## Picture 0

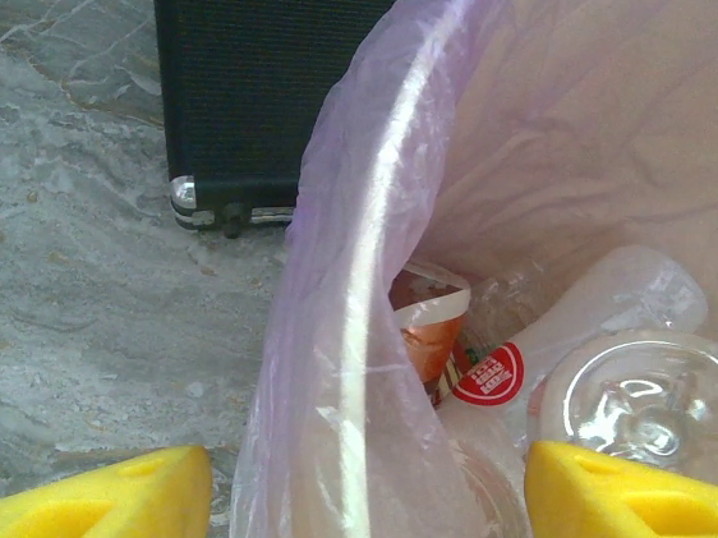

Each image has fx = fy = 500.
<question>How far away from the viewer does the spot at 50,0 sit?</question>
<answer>38.7 centimetres</answer>
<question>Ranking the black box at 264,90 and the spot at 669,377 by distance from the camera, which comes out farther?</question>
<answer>the black box at 264,90</answer>
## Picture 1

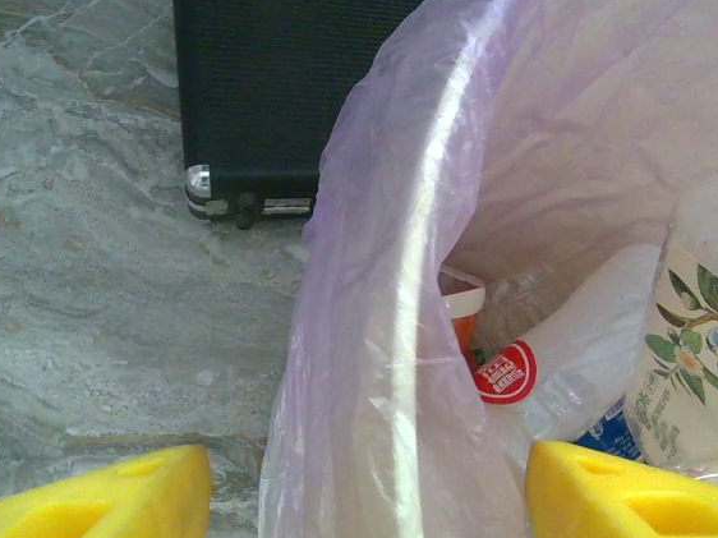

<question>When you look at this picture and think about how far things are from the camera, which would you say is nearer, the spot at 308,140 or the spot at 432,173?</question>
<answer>the spot at 432,173</answer>
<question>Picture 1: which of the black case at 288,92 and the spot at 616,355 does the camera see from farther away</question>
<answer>the black case at 288,92</answer>
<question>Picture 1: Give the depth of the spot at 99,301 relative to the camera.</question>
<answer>32.8 centimetres</answer>
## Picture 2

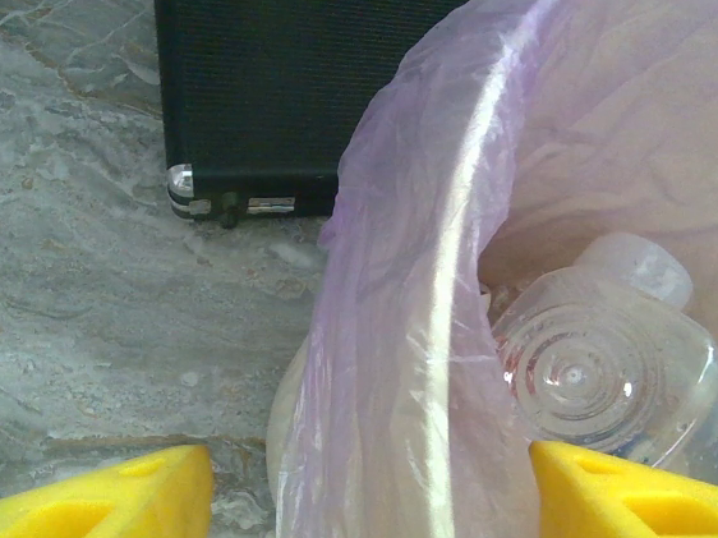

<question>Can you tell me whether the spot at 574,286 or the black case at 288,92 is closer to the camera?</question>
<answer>the spot at 574,286</answer>
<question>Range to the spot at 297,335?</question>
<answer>36.0 centimetres</answer>
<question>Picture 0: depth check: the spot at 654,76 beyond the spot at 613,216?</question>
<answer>no</answer>
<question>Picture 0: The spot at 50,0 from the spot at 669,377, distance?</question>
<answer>48.2 centimetres</answer>
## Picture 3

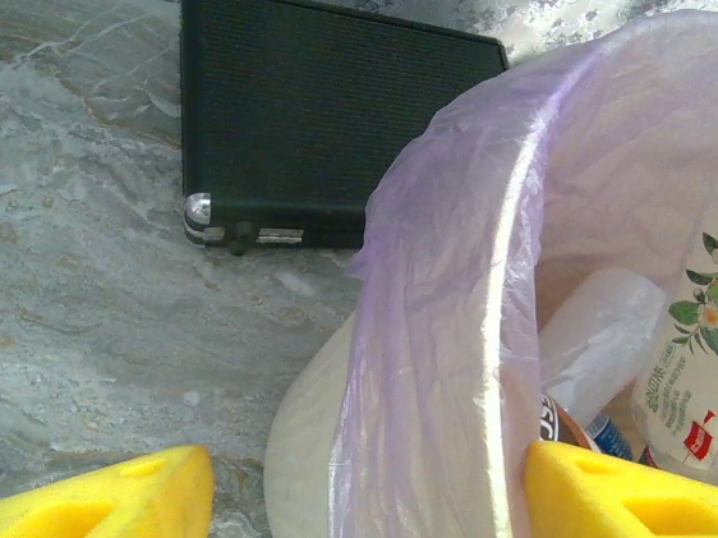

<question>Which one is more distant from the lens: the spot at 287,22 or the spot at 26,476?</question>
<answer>the spot at 287,22</answer>
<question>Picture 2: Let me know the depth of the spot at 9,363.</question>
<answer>30.2 centimetres</answer>
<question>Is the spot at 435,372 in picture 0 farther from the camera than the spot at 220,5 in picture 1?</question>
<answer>no</answer>
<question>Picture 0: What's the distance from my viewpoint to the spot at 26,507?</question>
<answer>6.7 centimetres</answer>
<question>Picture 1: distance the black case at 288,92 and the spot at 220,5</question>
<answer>8.1 centimetres</answer>
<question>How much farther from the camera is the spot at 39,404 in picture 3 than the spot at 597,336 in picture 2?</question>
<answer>7.7 centimetres</answer>
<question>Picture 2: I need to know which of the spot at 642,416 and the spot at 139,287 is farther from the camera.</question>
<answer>the spot at 139,287</answer>
